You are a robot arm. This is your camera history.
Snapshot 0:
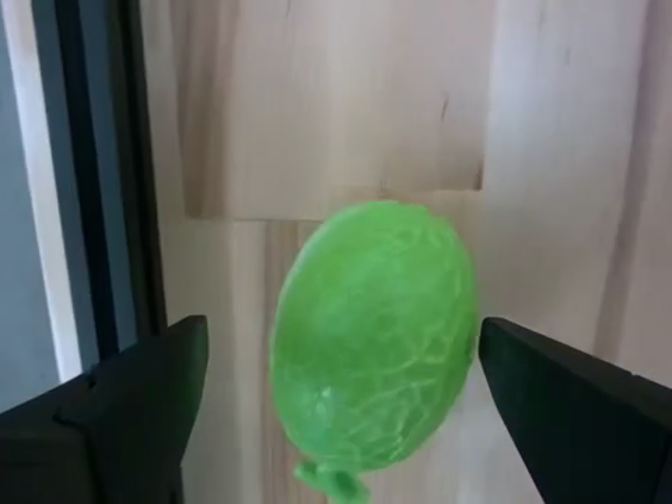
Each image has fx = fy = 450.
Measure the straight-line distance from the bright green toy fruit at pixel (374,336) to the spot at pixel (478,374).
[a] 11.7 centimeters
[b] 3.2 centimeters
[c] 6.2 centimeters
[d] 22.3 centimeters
c
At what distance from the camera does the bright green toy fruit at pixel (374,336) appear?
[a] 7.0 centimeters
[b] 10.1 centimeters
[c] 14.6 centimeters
b
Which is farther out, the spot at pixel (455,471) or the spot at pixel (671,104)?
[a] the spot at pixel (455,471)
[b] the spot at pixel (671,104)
a
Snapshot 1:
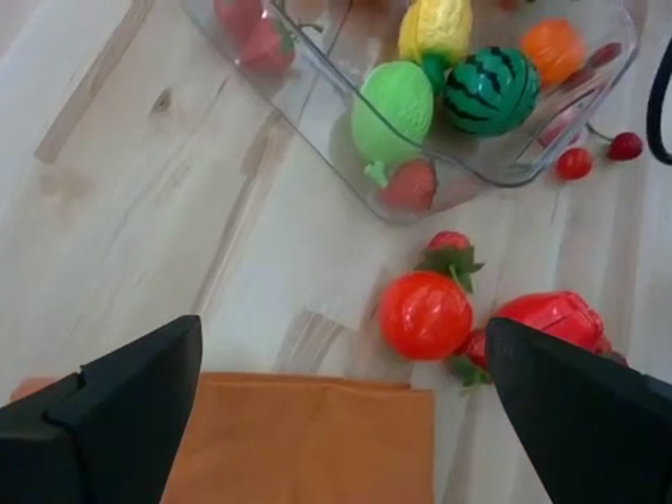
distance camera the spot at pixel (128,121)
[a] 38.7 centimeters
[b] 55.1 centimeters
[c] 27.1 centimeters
c
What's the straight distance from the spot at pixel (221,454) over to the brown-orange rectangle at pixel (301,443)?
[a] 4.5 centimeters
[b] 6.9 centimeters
a
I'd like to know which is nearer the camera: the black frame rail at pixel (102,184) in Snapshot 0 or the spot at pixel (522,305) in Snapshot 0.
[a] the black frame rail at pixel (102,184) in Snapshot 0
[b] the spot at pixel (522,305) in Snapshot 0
a
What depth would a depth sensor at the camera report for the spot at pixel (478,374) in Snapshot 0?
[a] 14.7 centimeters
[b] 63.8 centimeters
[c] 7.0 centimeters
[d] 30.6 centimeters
a
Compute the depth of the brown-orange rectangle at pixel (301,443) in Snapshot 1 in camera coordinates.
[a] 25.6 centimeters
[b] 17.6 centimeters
a
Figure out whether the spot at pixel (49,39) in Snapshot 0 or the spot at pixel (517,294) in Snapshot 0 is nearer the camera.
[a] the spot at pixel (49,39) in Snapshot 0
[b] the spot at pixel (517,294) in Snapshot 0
a
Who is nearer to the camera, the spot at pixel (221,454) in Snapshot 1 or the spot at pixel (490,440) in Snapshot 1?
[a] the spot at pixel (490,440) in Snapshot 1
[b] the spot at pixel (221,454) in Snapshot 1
b
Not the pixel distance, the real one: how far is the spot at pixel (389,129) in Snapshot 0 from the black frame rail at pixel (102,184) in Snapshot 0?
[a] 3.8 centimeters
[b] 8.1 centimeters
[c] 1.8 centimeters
b
